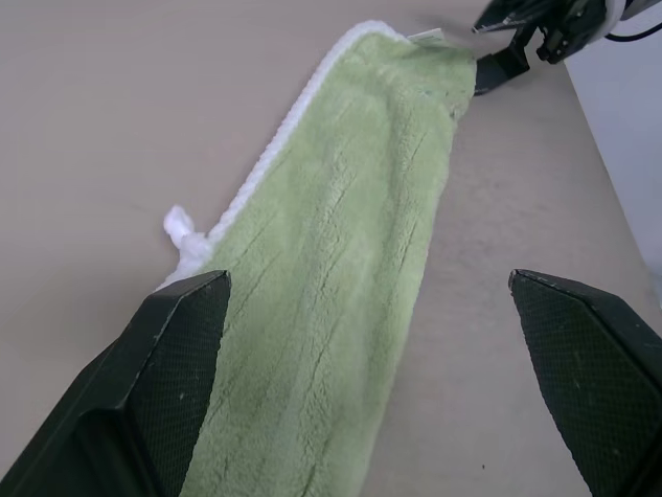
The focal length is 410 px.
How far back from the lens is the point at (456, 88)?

0.312 m.

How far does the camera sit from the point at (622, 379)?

0.063 m.

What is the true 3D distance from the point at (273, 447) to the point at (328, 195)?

0.125 m.

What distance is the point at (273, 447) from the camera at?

0.140 m.

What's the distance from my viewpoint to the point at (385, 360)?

0.176 m.

